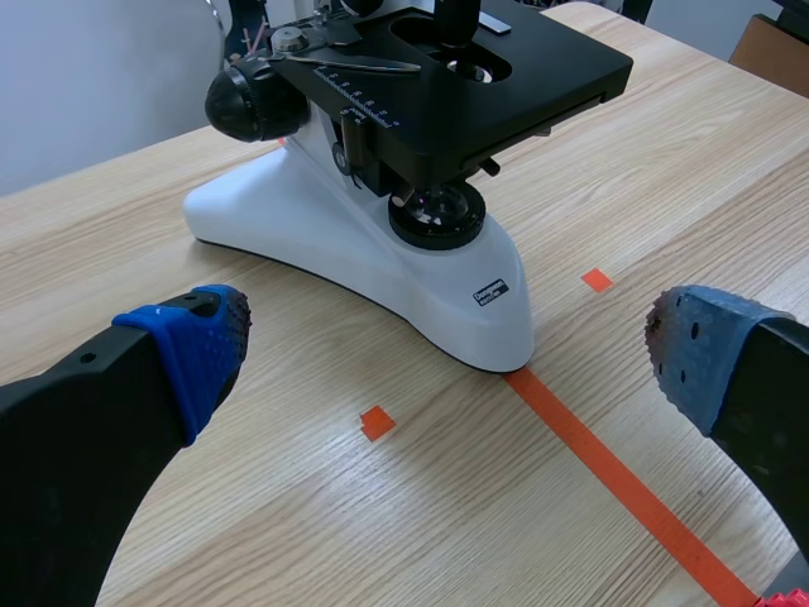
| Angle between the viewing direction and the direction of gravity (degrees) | 39 degrees |
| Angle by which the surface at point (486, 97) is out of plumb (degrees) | 87 degrees |
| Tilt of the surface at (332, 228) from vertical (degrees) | 61 degrees |
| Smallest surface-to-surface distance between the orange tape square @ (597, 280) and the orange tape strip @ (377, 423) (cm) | 20 cm |
